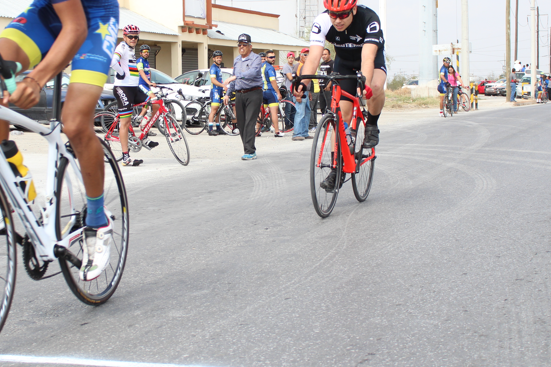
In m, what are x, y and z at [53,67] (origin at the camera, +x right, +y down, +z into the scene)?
(-0.99, -0.52, 3.24)

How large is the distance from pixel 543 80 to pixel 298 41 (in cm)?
2037

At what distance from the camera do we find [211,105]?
17.2 metres

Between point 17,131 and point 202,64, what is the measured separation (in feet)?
104

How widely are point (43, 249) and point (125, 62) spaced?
7828 mm

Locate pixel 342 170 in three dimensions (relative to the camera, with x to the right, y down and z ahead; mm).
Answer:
(615, -119, 6931)

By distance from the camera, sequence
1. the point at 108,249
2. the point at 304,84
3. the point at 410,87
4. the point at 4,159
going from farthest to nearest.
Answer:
the point at 410,87
the point at 304,84
the point at 108,249
the point at 4,159

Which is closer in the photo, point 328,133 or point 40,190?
point 40,190

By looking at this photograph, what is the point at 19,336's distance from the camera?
3.53 metres

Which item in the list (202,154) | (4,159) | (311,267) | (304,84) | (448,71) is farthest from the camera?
(448,71)

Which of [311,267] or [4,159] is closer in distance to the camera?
[4,159]

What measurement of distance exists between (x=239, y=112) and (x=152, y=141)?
1.66 metres

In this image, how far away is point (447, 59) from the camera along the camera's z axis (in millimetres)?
26017

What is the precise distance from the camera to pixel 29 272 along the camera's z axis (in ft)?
11.2

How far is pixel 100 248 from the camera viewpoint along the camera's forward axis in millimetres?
3796

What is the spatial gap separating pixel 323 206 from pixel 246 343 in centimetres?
330

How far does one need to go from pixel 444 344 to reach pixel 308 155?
915cm

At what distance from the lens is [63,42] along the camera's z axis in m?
3.30

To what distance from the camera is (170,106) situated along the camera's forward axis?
12031mm

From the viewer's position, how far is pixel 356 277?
463cm

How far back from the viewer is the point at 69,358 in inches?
128

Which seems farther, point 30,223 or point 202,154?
point 202,154

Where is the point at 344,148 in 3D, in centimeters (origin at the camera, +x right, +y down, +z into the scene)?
(62, -32, 688)
